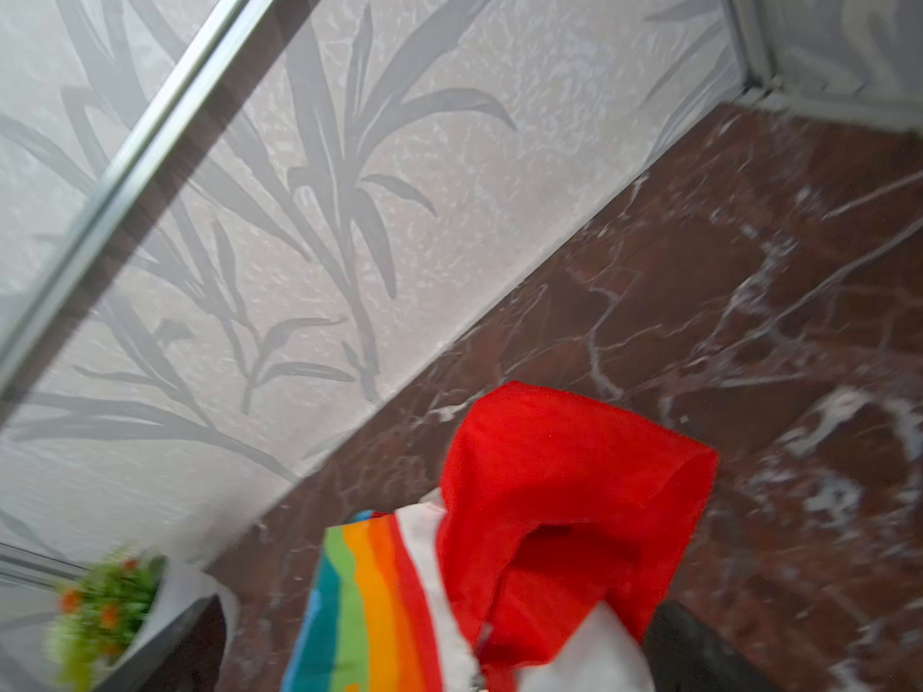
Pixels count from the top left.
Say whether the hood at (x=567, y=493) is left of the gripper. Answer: No.
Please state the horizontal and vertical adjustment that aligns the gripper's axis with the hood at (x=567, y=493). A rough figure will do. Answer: It's 0.10 m to the right and 0.12 m down.
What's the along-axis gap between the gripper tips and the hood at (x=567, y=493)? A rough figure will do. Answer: 0.18 m more.
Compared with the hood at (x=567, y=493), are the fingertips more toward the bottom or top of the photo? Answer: The fingertips are nearer the bottom of the photo than the hood at (x=567, y=493).
